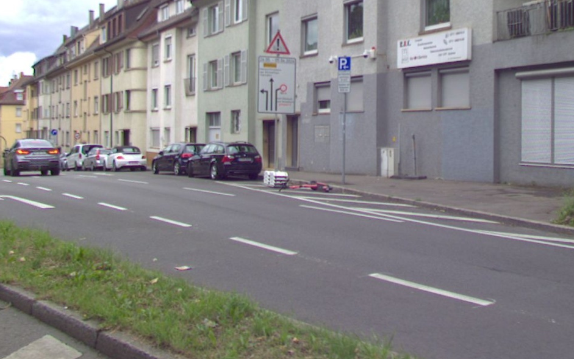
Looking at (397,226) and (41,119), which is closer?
(397,226)

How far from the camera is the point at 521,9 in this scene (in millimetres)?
16764

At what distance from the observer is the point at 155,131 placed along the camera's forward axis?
140 feet

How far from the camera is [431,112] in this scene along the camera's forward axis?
1855 cm

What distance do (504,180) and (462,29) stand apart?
447 cm

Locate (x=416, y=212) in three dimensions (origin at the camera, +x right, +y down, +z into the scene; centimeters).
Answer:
(276, 67, 1284)

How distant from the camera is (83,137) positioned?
192 ft

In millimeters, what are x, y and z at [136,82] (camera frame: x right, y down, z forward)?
(-10713, -6797, 44401)

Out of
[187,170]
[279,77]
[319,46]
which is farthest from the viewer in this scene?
[187,170]

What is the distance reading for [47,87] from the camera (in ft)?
253

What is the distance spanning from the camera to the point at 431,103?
1866cm

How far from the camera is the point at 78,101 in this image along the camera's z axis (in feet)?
198

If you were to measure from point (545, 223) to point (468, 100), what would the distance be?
8.06m

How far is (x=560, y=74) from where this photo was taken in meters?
14.4

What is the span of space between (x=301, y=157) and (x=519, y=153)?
36.8ft

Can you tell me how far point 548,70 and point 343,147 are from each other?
872 centimetres

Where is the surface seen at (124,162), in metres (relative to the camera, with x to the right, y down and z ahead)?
(-9.14, -1.02, 35.52)

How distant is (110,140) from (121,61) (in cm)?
651

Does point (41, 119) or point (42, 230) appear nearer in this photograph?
point (42, 230)

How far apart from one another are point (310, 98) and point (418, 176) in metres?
7.12

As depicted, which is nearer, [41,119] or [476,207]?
[476,207]

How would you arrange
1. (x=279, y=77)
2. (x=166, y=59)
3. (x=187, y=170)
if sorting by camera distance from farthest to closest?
(x=166, y=59) → (x=187, y=170) → (x=279, y=77)

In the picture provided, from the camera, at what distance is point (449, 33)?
17.7m
